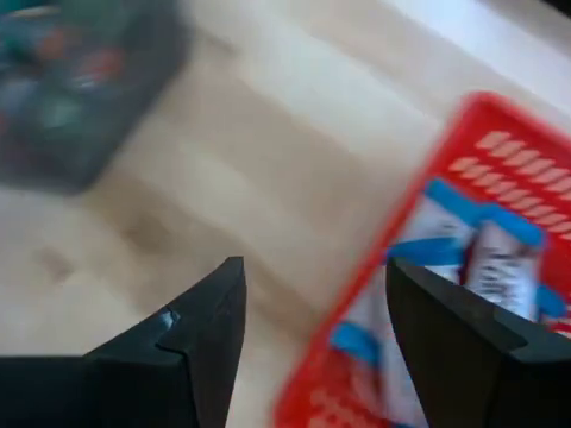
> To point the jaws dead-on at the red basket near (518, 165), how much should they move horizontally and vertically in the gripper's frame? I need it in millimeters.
Right 90 mm, then up 14 mm.
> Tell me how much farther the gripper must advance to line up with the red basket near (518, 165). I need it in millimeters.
70 mm.
